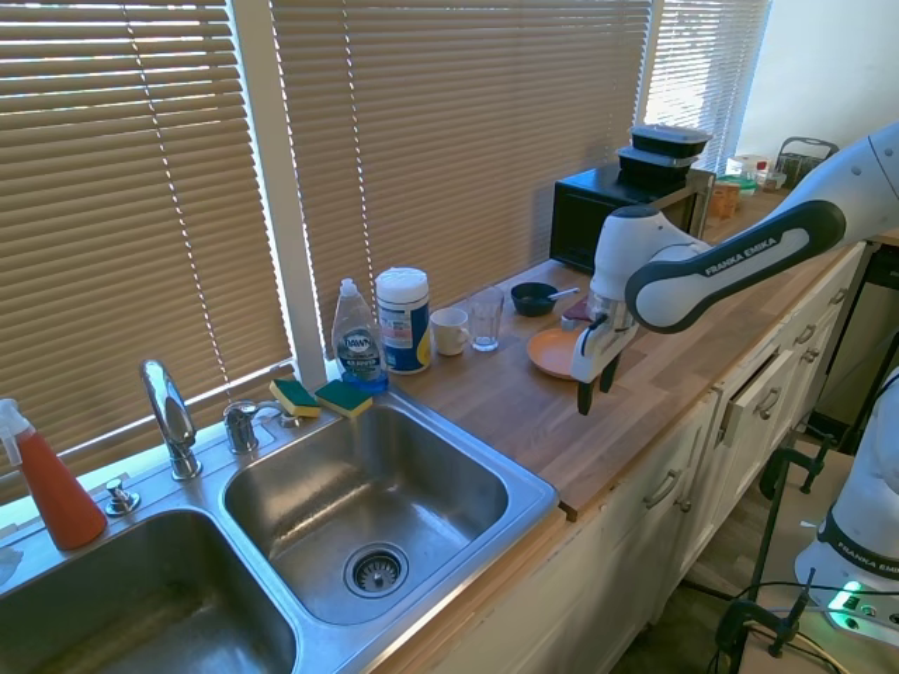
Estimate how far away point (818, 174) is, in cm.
66.0
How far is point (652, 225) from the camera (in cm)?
80.4
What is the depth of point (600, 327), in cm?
88.4
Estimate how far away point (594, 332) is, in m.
0.870
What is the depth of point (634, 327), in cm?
98.8
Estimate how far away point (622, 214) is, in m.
0.819
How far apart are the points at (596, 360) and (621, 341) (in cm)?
10.2
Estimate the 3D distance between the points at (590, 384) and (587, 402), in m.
0.044
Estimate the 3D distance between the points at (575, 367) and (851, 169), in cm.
42.7
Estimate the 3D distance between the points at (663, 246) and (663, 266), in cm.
9.6
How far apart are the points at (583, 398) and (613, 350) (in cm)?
9.5
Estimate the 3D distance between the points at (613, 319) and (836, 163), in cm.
34.3
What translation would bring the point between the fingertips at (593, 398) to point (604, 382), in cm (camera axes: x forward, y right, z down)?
2.1, 2.6, -2.6
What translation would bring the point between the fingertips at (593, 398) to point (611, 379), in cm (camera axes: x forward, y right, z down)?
0.9, 3.5, -3.2
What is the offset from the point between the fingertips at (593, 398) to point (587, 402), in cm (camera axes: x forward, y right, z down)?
-5.4, -2.3, 0.1
